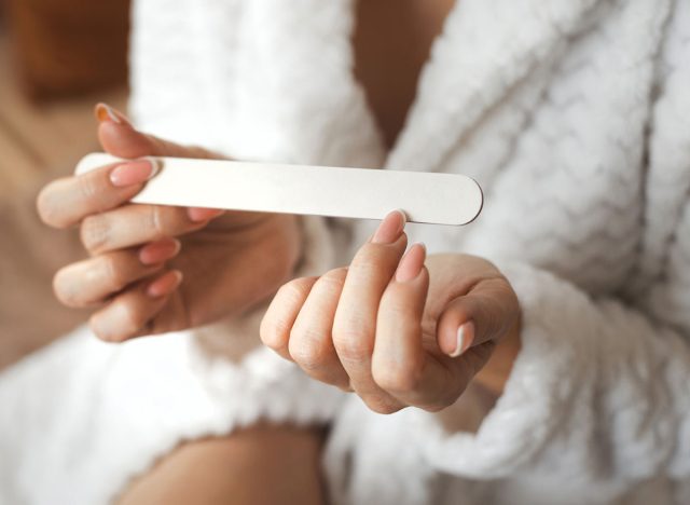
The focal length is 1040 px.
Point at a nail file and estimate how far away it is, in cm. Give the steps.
Position in the image: (305, 189)
Edges: (79, 173), (480, 202)
Span in the image = √((480 − 79)² + (202 − 173)²) = 402 px
Real span ≈ 17.3 cm
Depth = focal length × real span / span in the image = 1040 × 17.3 / 402 = 44.8 cm
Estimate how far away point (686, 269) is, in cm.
54.0
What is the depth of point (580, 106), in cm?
52.8
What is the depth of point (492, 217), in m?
0.57
